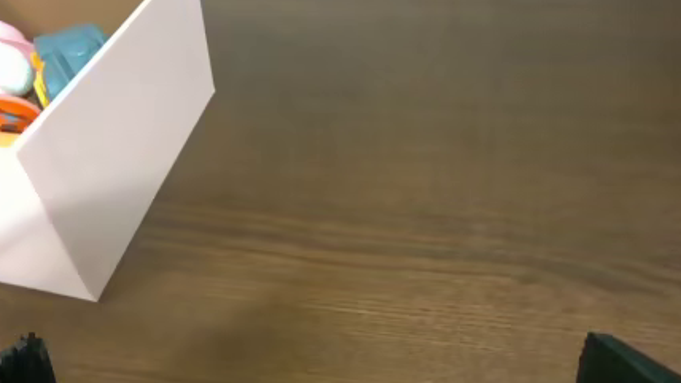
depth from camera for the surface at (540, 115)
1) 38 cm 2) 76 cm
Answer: 1
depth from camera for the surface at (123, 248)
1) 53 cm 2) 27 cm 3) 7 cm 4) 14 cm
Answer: 2
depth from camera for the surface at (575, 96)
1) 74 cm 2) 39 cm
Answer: 2
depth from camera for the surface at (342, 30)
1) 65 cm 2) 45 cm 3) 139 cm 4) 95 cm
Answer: 2
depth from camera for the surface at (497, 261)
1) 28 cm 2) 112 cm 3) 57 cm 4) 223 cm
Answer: 1
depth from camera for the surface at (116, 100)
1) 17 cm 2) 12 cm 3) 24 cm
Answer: 3
